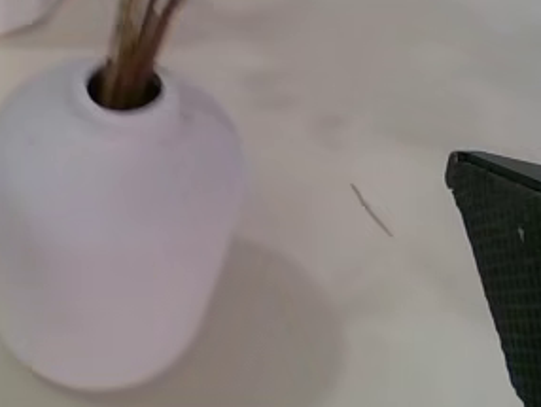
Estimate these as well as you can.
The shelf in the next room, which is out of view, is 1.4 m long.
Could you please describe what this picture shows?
A pale, rounded vase holding thin brown stems stands on a light surface, with a thin dark strand lying nearby and a black textured gripper part at the right edge.
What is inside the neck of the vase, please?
Thin brown stems
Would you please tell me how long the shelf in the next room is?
The shelf is 1.4 m long.
Find the distance between pixel x=360, y=398 and the camera. Give it in cm.
23.4 cm
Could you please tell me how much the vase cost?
I'm sorry, but the photo can't tell me its price.
The round vase @ x=110, y=222 closer than pixel x=536, y=176? Write 1 for yes and 0 for no.
0
Roughly how far is pixel x=23, y=347 from the round vase @ x=110, y=222 in the actual scene? Give it in cm.
5.8 cm
